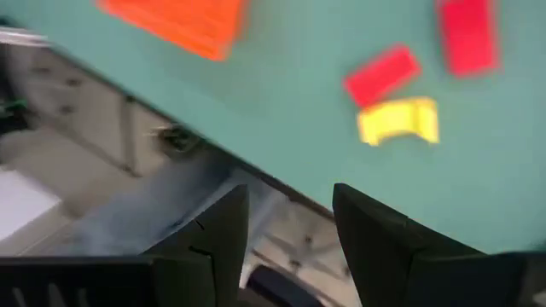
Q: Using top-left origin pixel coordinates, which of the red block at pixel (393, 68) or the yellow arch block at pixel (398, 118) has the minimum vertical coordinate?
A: the red block
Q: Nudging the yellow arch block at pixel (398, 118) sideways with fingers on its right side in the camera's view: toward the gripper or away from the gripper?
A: toward the gripper
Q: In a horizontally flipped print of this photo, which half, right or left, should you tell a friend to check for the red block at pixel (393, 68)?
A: left
